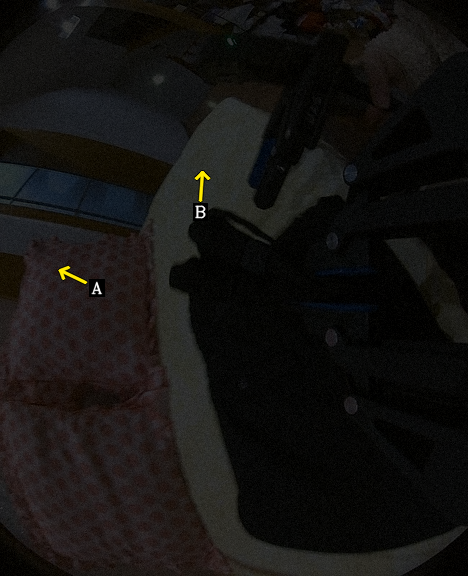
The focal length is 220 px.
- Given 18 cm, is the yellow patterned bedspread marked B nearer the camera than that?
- no
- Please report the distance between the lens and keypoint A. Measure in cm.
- 39.6 cm
